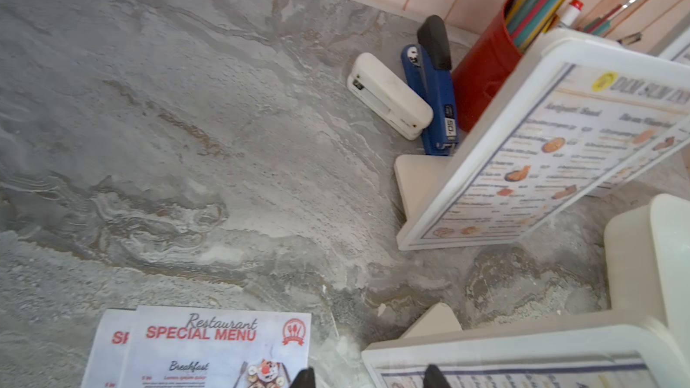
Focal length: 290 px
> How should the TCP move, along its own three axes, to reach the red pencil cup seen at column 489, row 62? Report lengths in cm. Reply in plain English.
12.9 cm right, 8.3 cm up and 28.1 cm forward in the hand's frame.
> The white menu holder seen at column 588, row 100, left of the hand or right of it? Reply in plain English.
For the white menu holder seen at column 588, row 100, it's right.
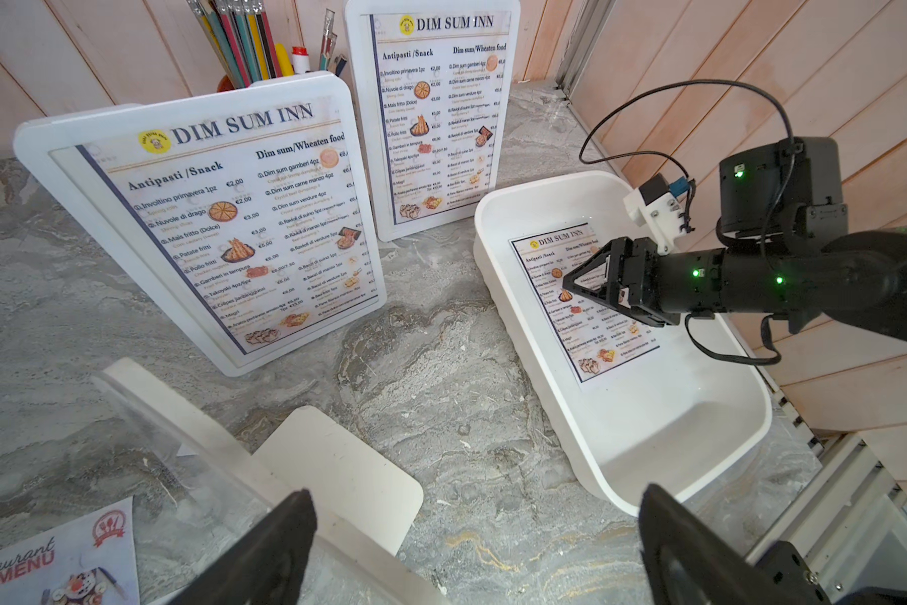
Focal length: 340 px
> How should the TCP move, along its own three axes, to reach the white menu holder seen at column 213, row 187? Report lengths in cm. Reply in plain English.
16.5 cm left, 5.6 cm up and 16.1 cm forward in the hand's frame.
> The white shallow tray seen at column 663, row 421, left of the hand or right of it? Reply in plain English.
For the white shallow tray seen at column 663, row 421, it's right.
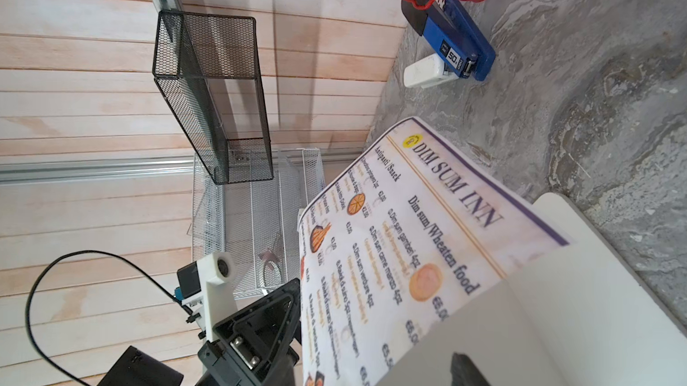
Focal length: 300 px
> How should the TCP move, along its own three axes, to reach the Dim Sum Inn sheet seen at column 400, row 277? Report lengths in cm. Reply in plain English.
0.9 cm right, 0.9 cm up and 3.2 cm forward in the hand's frame.
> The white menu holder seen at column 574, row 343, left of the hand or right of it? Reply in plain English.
For the white menu holder seen at column 574, row 343, it's right.
